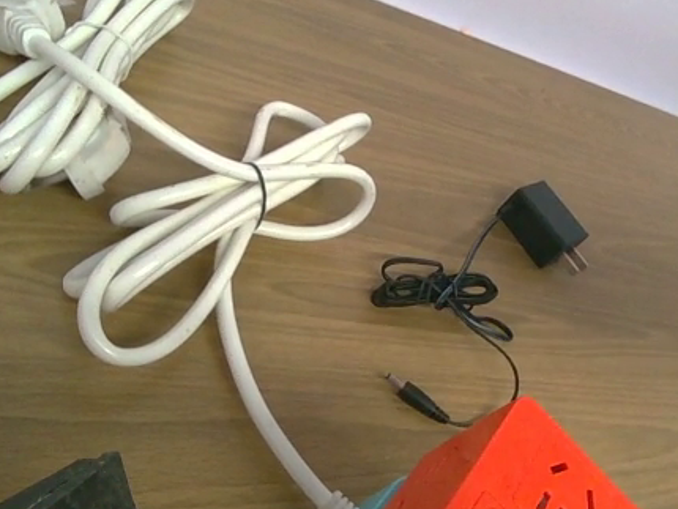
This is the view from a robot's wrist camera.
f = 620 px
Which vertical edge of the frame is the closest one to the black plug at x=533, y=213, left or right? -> Right
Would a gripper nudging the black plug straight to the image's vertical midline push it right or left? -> Left
